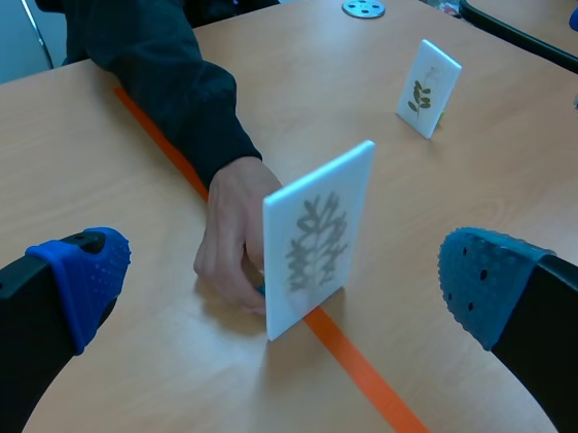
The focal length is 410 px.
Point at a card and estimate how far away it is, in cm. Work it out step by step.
Location: (435, 72)
Opposite edges: (410, 125), (443, 53)
Size in the image = √((443 − 410)² + (125 − 53)²) = 79 px
Physical size ≈ 8.6 cm
Distance from the camera = focal length × physical size / size in the image = 410 × 8.6 / 79 = 44.6 cm
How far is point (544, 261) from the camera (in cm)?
7.8
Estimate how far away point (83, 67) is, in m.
0.545
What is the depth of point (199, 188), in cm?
41.9
